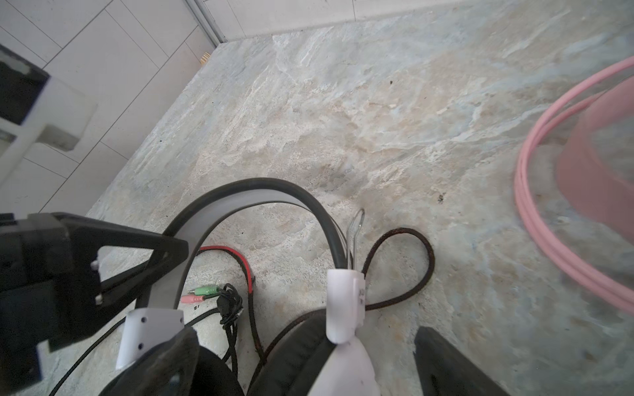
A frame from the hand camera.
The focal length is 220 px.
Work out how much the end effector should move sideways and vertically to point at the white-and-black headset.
Centering the claw on the white-and-black headset means moving it 1.9 centimeters right and 0.5 centimeters up.
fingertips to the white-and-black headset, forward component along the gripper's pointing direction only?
The fingertips would come level with the white-and-black headset after a forward move of 1.5 centimeters.
